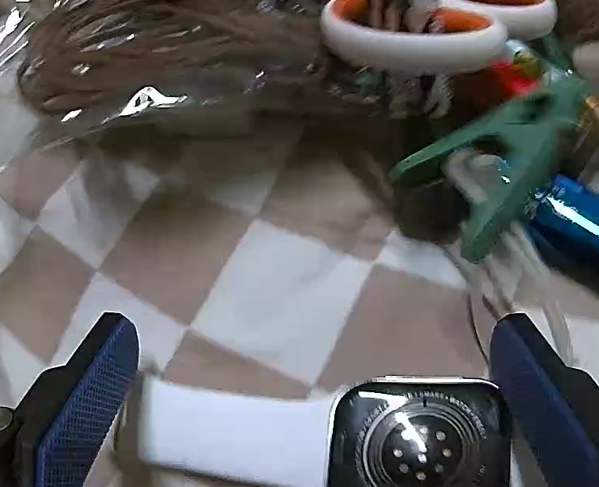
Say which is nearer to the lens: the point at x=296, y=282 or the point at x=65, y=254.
point at x=296, y=282
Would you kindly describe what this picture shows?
A gripper's two jaws are on either side of a smartwatch lying face down on a checkered cloth, with scissors, a clip, a shiny blue item and a clear plastic bag of brown strands behind it.
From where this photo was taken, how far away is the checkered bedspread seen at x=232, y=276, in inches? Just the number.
5.4
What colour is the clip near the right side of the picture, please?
Dark green.
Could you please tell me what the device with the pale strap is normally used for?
It is a smartwatch, normally worn on the wrist to tell the time and track activity.
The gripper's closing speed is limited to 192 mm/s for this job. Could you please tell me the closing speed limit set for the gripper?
The gripper's closing speed limit is 192 mm/s.
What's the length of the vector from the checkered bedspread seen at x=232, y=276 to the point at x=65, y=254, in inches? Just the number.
2.5
